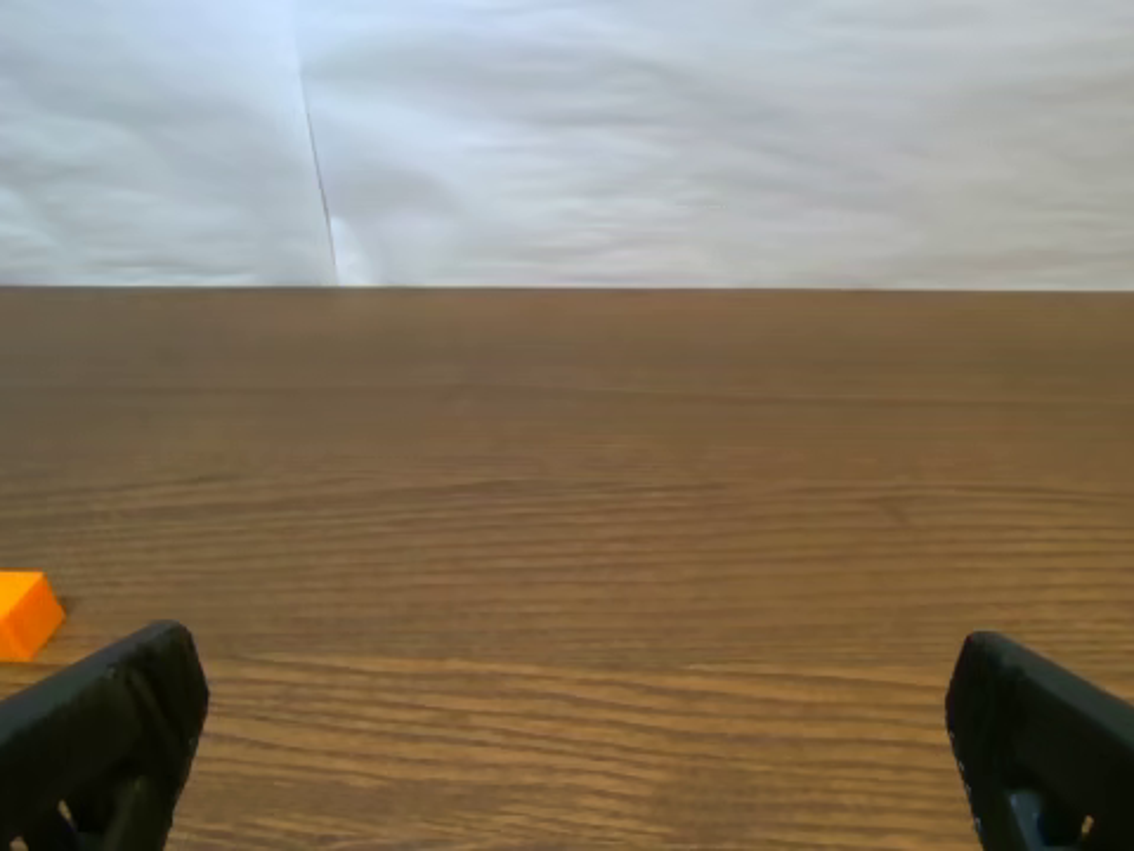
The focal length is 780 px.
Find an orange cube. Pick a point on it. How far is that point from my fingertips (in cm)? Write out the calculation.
Where the fingertips would meet: pixel (575, 671), depth: about 9.9 cm
Orange cube: pixel (1, 618), depth: about 30.6 cm
Ahead = object depth - fingertip depth = 30.6 - 9.9 = 20.7 cm
Right of the fingertips: about -22.8 cm
Down from the fingertips: about 4.3 cm
Distance = sqrt(ahead^2 + right^2 + down^2) = sqrt(20.7^2 + (-22.8)^2 + 4.3^2) = 31.1 cm
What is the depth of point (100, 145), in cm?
59.4
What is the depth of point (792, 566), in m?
0.362
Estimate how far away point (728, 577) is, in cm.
35.7
